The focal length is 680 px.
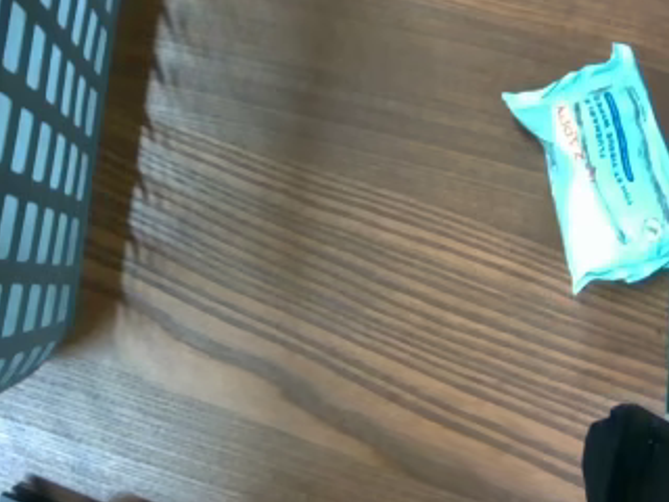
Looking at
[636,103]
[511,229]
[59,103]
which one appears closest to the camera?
[59,103]

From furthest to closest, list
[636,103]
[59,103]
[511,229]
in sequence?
[511,229] > [636,103] > [59,103]

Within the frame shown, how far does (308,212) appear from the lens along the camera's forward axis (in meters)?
0.410

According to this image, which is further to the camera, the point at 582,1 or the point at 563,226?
the point at 582,1

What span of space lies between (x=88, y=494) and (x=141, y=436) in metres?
0.046

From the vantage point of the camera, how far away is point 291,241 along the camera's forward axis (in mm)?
409

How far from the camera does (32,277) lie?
311 millimetres

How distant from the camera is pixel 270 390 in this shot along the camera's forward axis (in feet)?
1.319

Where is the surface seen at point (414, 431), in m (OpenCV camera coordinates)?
(0.044, 0.102, 0.398)

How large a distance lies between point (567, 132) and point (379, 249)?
0.400ft

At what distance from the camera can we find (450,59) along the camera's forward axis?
1.360 ft

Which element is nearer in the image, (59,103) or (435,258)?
(59,103)

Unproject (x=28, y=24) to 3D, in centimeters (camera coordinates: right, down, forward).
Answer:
(-12.3, -9.1, 25.7)

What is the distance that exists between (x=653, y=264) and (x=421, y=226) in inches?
4.87

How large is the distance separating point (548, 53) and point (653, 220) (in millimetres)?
117

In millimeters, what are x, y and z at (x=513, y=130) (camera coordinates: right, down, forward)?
(105, -72, 410)

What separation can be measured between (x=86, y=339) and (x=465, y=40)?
0.295m

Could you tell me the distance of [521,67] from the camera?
0.413m

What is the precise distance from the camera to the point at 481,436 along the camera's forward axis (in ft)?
1.302

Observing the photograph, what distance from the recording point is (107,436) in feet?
1.322

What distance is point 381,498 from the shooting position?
39.6 centimetres
